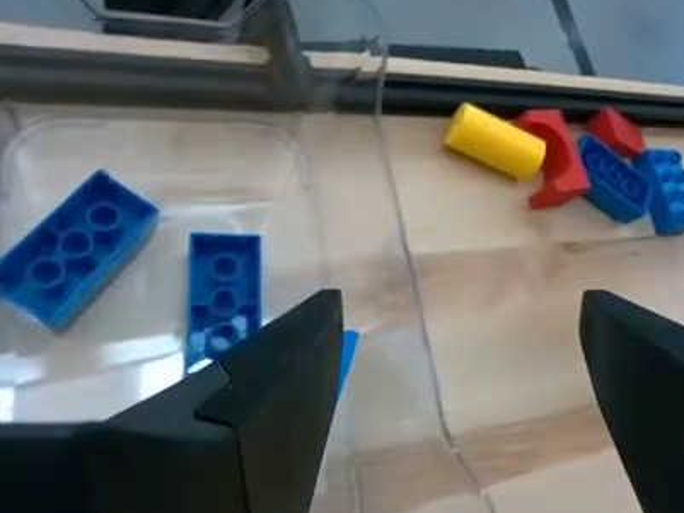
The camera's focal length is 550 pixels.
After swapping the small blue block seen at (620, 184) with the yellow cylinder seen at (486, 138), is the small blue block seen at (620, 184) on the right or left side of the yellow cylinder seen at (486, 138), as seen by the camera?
left
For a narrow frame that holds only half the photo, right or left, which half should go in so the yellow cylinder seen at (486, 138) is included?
right
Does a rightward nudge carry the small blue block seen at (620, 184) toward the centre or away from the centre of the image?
away from the centre
